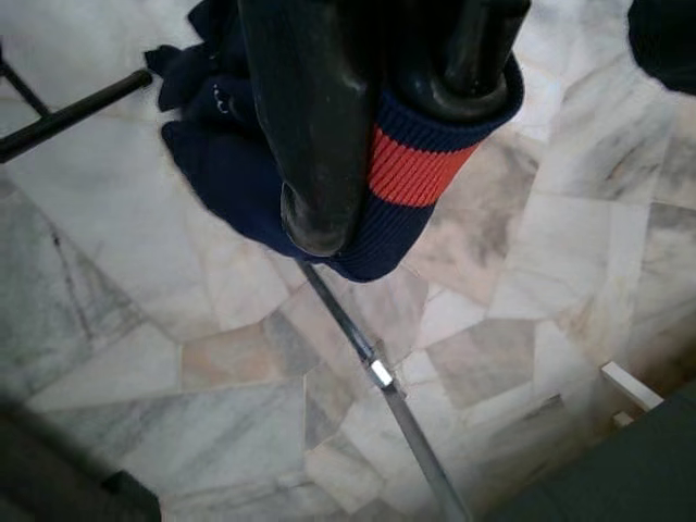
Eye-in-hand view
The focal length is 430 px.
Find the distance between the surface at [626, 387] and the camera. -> 114.0 cm.
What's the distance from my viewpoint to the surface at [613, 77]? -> 86.7 cm.
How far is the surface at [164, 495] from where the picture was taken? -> 96.3 cm.
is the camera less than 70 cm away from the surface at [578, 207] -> No.
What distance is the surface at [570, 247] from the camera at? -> 101.8 cm.
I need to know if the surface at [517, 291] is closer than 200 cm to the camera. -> Yes.
